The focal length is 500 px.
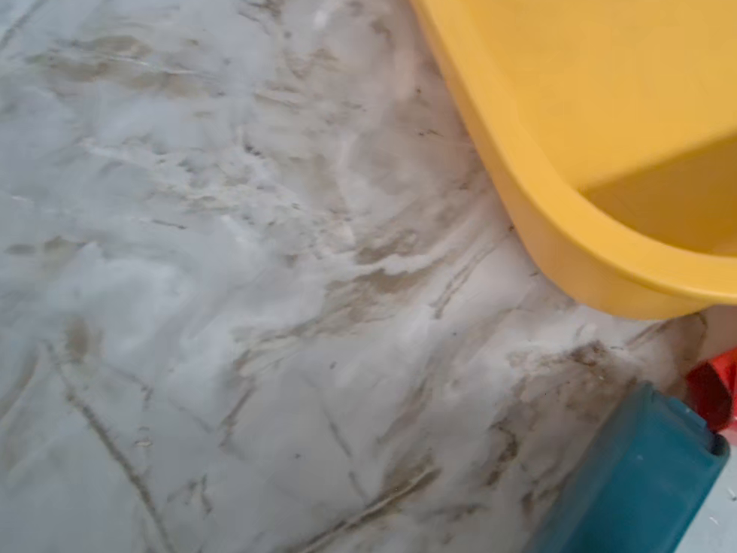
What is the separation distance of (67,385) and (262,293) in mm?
70

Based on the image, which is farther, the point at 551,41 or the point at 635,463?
the point at 551,41

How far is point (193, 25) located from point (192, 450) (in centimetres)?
15.4

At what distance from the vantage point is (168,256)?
0.195 m

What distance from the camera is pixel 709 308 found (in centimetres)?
14.9

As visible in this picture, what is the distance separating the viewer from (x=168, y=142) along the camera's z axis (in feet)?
0.688

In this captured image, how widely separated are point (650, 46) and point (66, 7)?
0.754 ft

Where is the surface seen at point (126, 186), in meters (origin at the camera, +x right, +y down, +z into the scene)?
(-0.085, -0.029, 0.207)

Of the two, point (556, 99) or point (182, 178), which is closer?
point (556, 99)

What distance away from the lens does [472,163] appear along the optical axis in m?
0.182

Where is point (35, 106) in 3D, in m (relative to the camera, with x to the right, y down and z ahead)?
(-0.123, -0.059, 0.226)

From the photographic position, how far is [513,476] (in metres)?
0.147

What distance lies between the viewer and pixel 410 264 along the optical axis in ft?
0.575

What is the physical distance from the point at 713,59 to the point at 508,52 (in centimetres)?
7.4

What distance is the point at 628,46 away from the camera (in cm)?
17.7

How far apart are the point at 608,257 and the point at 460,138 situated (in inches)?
4.26

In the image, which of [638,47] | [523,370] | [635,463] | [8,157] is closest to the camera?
[635,463]

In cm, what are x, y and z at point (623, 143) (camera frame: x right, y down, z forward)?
(8.9, -4.3, 16.6)

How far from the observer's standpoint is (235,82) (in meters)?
0.213

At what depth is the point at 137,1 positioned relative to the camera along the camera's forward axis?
0.768 feet

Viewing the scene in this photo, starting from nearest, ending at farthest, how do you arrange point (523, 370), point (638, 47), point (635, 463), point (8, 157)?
point (635, 463)
point (523, 370)
point (638, 47)
point (8, 157)

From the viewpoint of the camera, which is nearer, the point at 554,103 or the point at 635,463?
the point at 635,463

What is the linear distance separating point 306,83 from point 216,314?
0.088 meters
